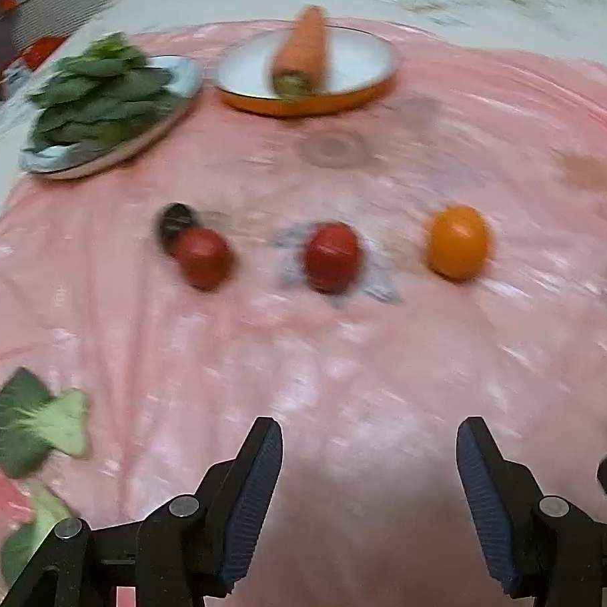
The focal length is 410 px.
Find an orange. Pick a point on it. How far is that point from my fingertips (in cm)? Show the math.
Where the fingertips would meet: at (364, 428), depth ≈ 13.1 cm
Orange: at (457, 242), depth ≈ 20.9 cm
Ahead = object depth − fingertip depth = 20.9 − 13.1 = 7.8 cm
Right of the fingertips ≈ 4.9 cm
Down from the fingertips ≈ -7.6 cm
Total distance = √(ahead² + right² + down²) = √(7.8² + 4.9² + (-7.6)²) = 11.9 cm
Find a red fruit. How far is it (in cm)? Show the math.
Position in the image: (332, 257)
Edge pixels: (333, 221), (333, 295)
Size in pixels = 295 − 221 = 74 px
Real size ≈ 3.9 cm
Distance from the camera = focal length × real size ÷ size in pixels = 410 × 3.9 ÷ 74 = 21.6 cm
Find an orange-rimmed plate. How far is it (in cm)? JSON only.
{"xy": [364, 79], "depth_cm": 31.2}
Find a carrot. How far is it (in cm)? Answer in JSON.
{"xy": [302, 50], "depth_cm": 27.2}
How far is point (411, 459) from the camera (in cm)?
17.3
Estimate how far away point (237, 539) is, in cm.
7.5
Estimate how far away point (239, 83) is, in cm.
30.2
